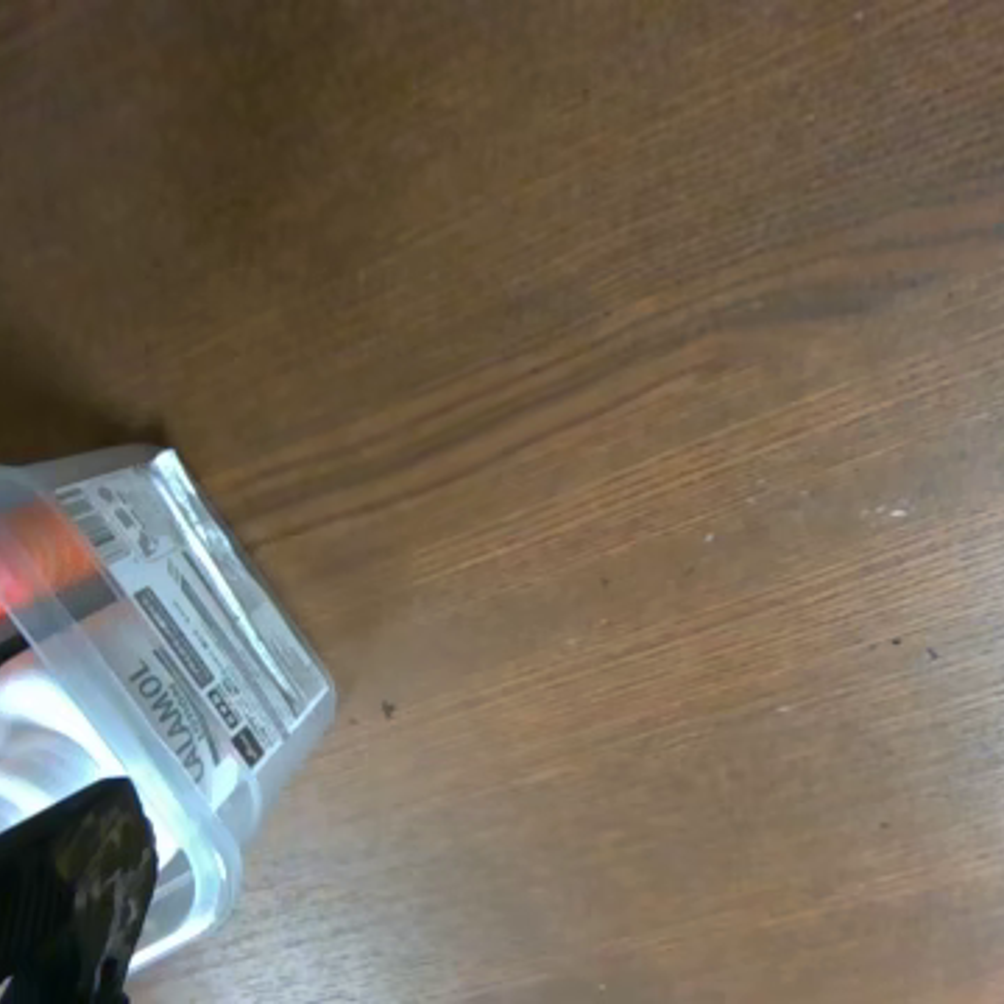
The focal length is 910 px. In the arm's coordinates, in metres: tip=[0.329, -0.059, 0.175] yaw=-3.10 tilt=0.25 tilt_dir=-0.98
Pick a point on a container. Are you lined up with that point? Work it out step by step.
Container: at (179, 595)
Where the gripper would land: (667, 483)
Error right in the image ~ -0.132 m
Error up in the image ~ -0.027 m
Image right, in the arm's axes = (cos(yaw), sin(yaw)) = (cos(-3.10), sin(-3.10)) = (-0.999, -0.042)
Image up, in the arm's axes = (-sin(yaw), cos(yaw)) = (0.042, -0.999)
Move = error right * image right + error up * image up = -0.132 * (-0.999, -0.042) + (-0.027) * (0.042, -0.999) = (0.131, 0.033) m
Target = tip + move = (0.329, -0.059) + (0.131, 0.033) = (0.460, -0.026) m
Length of the move = sqrt(0.131**2 + 0.033**2) = 0.135 m
Lined up (within 0.02 m)? 0.135 >= 0.02, so no
